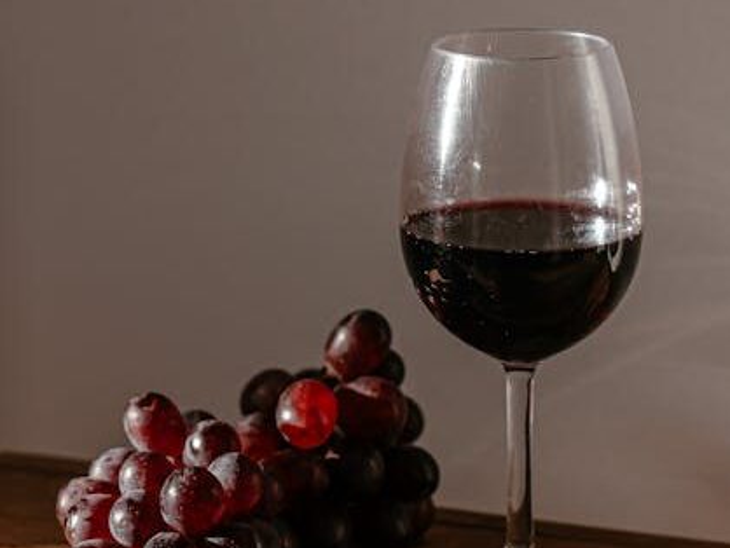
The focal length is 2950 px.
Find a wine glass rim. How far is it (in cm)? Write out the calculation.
Pixel: (523, 34)
Edges: (432, 44), (613, 46)
Apparent size = √((613 - 432)² + (46 - 44)²) = 181 px
Physical size ≈ 5.8 cm
Distance = focal length × physical size / apparent size = 2950 × 5.8 / 181 = 94.5 cm
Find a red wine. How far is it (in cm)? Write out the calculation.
Pixel: (521, 271)
Edges: (407, 269), (633, 274)
Apparent size = √((633 - 407)² + (274 - 269)²) = 226 px
Physical size ≈ 7.0 cm
Distance = focal length × physical size / apparent size = 2950 × 7.0 / 226 = 91.4 cm
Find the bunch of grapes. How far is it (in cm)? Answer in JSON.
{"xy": [248, 496], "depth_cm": 93.6}
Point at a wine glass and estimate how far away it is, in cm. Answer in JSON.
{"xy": [523, 271], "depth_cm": 90.3}
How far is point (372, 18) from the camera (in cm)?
114.0
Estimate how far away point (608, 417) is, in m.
1.144
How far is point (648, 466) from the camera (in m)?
1.144
